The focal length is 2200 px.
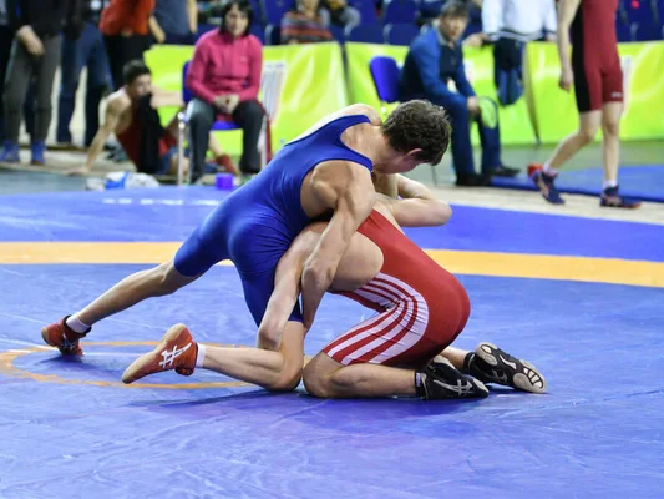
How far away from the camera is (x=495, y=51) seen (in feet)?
63.6

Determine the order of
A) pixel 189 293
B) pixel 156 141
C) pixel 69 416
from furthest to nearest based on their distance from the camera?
pixel 156 141 → pixel 189 293 → pixel 69 416

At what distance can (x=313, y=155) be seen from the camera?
6.65 m

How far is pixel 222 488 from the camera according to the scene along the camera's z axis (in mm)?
5017

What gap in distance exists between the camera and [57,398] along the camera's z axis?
20.8 feet

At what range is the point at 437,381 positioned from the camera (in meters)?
6.50

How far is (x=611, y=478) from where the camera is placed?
5.24 m

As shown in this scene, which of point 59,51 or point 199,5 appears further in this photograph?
point 199,5

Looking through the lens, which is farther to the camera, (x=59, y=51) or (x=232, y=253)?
(x=59, y=51)

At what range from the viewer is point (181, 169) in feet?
51.5

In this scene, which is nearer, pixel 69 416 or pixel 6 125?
pixel 69 416

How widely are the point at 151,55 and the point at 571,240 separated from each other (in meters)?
6.78

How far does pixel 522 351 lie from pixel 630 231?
5.09m

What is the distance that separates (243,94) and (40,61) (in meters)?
2.11

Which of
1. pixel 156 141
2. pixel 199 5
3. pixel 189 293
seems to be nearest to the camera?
pixel 189 293

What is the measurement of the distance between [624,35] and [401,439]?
19.2 meters

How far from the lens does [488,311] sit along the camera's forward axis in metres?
8.73

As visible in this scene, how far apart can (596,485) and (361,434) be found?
867 millimetres

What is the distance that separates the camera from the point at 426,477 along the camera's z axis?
520cm

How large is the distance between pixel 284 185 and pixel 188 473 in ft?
5.58

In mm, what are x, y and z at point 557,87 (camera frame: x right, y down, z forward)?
(2193, -1569, 21407)

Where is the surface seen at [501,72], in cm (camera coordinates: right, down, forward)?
(153, -159, 1984)

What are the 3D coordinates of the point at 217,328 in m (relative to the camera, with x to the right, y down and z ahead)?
(-0.42, 0.29, 8.07)
